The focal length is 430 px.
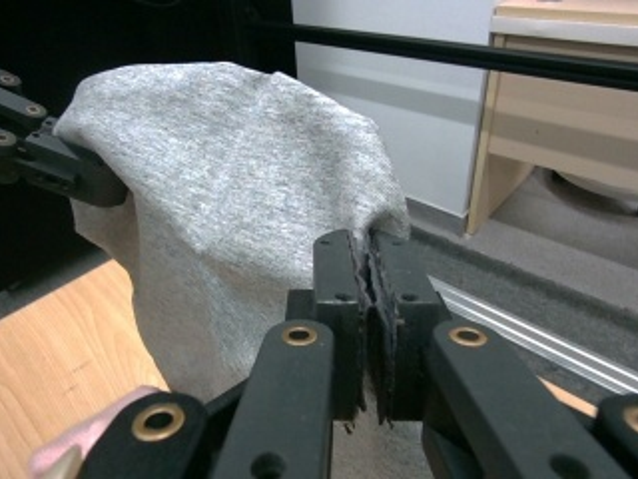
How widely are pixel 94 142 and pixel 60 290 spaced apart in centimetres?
47.4

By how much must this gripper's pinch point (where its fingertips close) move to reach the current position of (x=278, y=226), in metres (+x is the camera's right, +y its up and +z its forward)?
(-0.020, 0.010, 0.001)

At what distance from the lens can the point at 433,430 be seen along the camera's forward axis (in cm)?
6.9

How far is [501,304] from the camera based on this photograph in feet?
4.120

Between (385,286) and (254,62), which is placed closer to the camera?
(385,286)

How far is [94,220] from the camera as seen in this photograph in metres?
0.210

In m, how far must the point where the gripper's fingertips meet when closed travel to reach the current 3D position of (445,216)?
1.499

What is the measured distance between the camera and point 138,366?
45.1cm

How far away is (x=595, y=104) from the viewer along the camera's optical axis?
3.549 feet

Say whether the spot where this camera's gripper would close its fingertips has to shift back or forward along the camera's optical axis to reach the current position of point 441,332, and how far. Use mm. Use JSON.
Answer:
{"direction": "back", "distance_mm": 43}

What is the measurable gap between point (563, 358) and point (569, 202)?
0.770 metres

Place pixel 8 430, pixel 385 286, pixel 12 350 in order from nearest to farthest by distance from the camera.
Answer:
pixel 385 286 → pixel 8 430 → pixel 12 350

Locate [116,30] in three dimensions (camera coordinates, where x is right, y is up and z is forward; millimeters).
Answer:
(-603, 622, 1288)

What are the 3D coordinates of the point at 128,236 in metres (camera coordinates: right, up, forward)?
(-0.091, 0.001, 0.207)

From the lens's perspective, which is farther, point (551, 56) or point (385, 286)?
point (551, 56)

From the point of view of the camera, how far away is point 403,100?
1.421 m

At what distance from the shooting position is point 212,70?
15.5cm

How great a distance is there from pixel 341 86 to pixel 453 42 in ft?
2.220

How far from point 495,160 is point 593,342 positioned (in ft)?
2.063

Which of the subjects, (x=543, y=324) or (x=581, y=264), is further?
(x=581, y=264)

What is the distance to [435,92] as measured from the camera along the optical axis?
1.333 m

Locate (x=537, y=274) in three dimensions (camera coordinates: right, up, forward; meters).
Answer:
(0.680, -0.109, 1.340)

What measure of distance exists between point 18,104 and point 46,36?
1262mm

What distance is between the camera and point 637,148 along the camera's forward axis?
3.505ft

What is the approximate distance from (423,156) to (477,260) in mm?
393

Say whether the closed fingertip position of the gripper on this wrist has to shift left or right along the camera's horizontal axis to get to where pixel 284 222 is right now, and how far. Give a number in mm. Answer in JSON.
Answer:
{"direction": "left", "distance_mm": 19}

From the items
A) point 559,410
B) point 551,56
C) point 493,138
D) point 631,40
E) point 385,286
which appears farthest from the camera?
point 493,138
